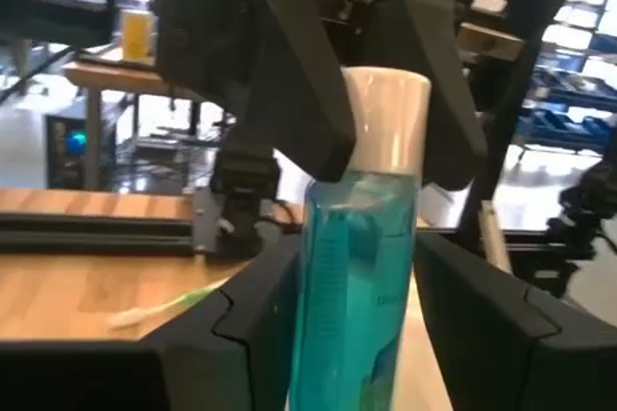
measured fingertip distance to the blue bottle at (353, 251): 1.0 inches
